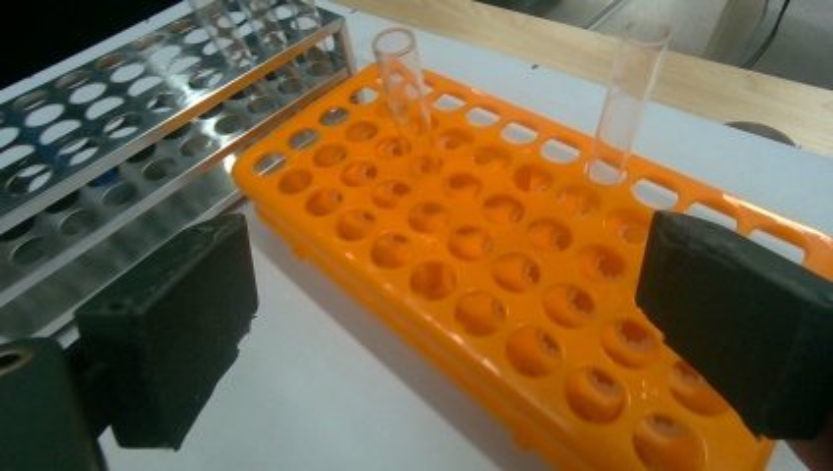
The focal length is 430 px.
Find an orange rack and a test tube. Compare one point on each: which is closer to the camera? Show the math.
Orange rack: at (488, 250), depth ≈ 17.0 cm
Test tube: at (647, 34), depth ≈ 13.4 cm
Depths: 13.4 < 17.0
Closer: test tube
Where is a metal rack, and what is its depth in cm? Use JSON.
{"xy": [122, 138], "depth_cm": 20.3}
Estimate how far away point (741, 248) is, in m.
0.072
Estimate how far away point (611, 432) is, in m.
0.126
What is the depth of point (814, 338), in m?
0.059
